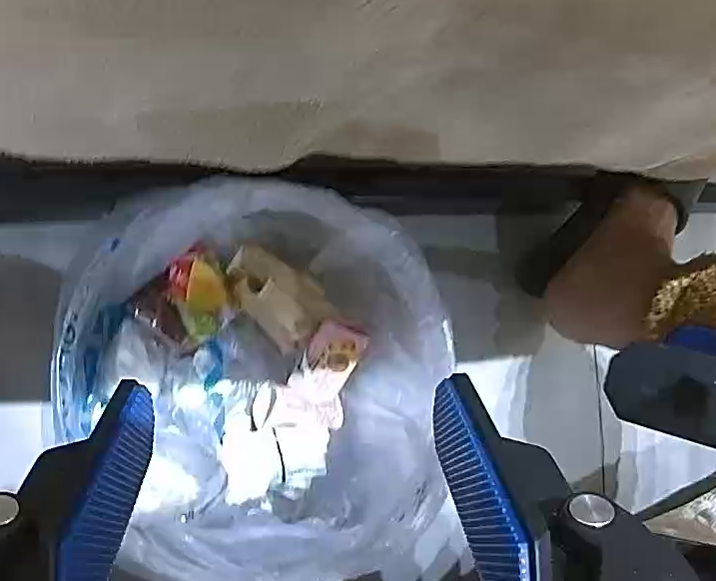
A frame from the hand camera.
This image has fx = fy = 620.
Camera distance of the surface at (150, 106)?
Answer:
Roughly 137mm.
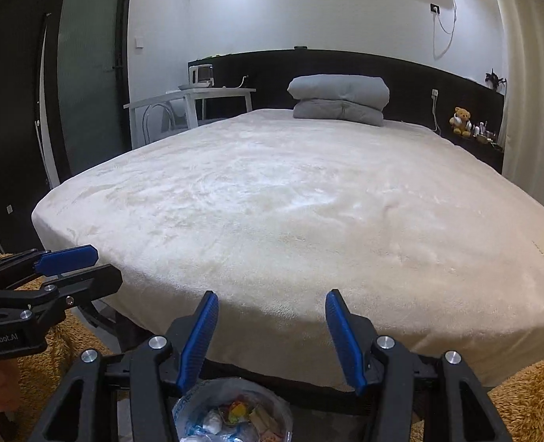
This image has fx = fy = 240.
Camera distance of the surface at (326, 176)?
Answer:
Roughly 436mm.
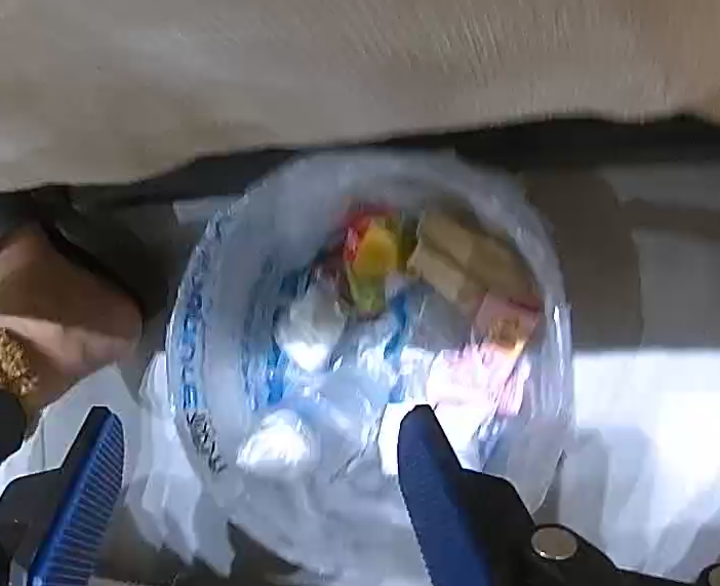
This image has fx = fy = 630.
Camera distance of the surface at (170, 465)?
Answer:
Roughly 567mm.
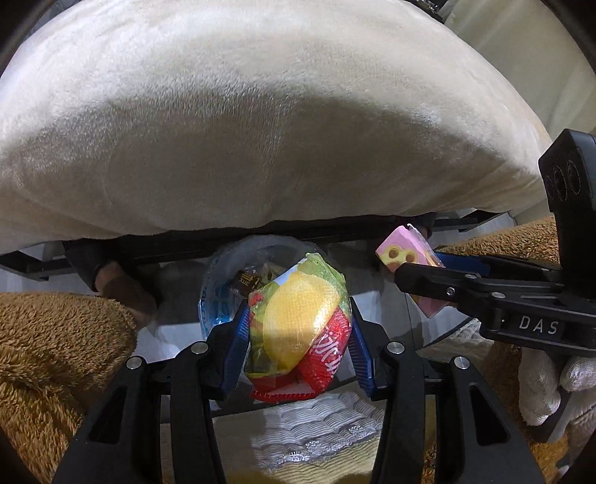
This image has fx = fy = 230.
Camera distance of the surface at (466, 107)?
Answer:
Roughly 121mm.
